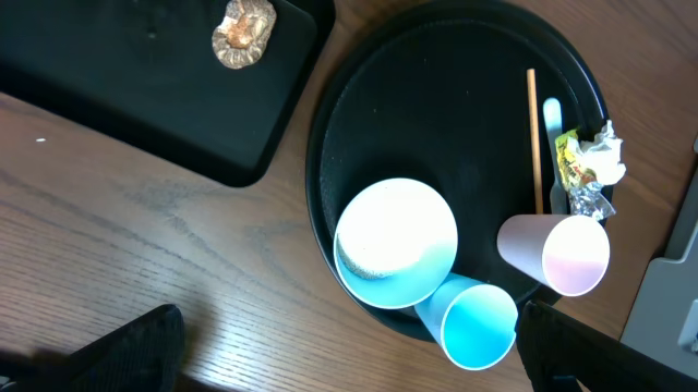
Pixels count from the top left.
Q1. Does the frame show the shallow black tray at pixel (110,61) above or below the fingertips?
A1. above

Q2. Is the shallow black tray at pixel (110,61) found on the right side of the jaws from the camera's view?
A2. no

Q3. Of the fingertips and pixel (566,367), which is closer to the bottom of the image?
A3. pixel (566,367)

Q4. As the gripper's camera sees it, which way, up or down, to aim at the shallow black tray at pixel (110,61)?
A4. up

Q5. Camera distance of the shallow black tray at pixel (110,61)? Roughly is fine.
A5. approx. 0.29 m

